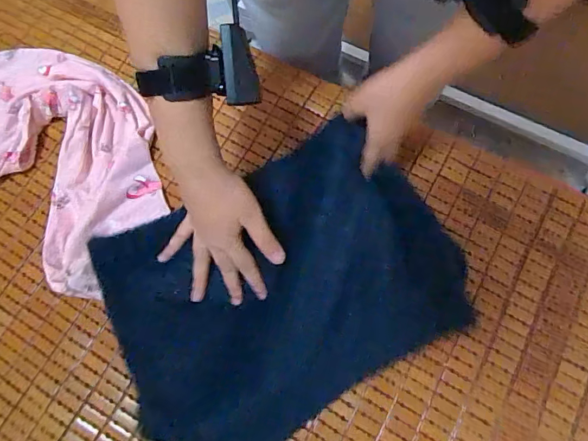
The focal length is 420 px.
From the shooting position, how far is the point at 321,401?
46.0cm

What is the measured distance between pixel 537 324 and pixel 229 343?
338 mm

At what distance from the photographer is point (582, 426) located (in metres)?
0.428

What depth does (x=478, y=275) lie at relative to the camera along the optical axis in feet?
1.558

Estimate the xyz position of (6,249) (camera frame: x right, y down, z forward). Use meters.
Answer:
(-0.347, 0.032, 0.536)

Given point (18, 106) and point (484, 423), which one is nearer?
point (484, 423)

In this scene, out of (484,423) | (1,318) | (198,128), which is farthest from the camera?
(1,318)

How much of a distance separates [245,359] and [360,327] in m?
0.128

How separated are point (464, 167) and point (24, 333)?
55.0 cm

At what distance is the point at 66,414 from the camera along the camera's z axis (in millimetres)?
484

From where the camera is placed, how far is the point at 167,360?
0.453m

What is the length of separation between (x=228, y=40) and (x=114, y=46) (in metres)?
0.315

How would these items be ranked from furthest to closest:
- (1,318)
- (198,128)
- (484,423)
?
(1,318), (484,423), (198,128)

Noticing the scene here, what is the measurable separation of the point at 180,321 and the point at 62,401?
0.160 m

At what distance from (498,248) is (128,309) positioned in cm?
41.2

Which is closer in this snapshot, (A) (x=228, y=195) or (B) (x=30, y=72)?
(A) (x=228, y=195)

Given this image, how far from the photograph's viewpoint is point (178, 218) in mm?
474

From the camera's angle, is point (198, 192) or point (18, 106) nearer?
point (198, 192)

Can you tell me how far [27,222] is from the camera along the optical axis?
0.543 meters

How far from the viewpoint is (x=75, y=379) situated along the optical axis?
19.38 inches

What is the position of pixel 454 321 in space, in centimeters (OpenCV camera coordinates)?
(17.9, 11.0, 46.5)

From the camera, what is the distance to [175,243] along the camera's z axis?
458 millimetres

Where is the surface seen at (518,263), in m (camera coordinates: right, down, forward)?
(0.261, 0.049, 0.475)
